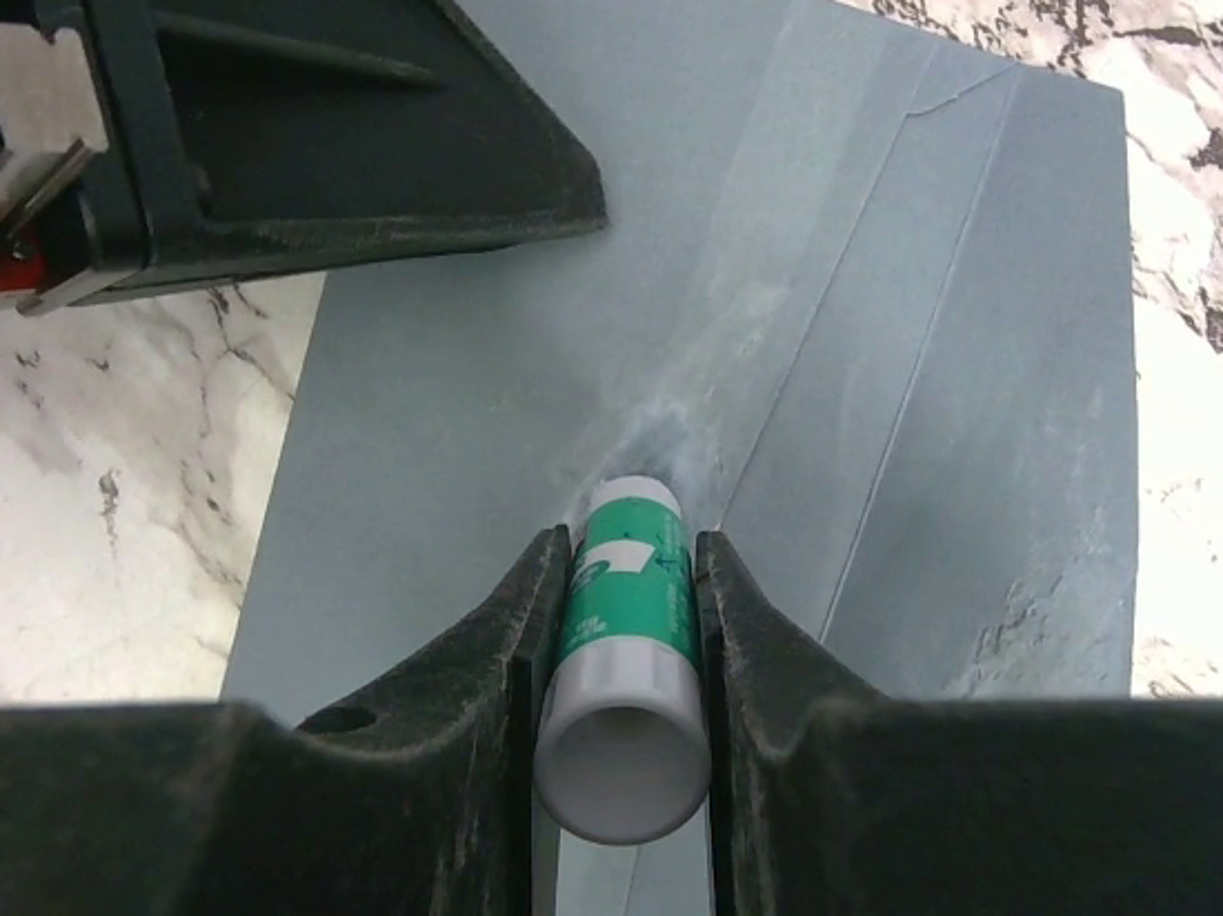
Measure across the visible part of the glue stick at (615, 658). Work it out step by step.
Real span ≈ 1.8 cm
Opposite edges: (558, 647), (696, 675)
Span in pixels = √((696 − 558)² + (675 − 647)²) = 141 px
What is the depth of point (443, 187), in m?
0.126
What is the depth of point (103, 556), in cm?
17.1
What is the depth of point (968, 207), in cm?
15.9
